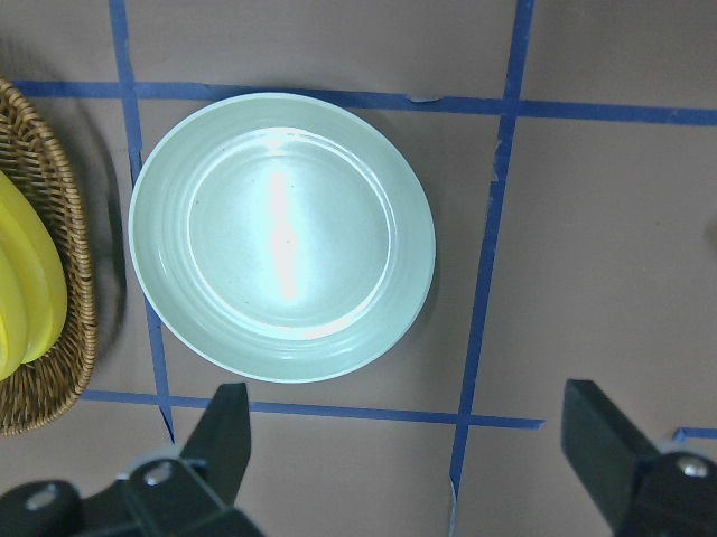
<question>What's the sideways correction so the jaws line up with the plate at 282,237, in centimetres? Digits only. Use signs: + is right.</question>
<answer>-7.3</answer>
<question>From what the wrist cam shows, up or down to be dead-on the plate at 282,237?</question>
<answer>up</answer>
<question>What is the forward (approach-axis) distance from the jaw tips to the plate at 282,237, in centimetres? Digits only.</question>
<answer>20.1</answer>
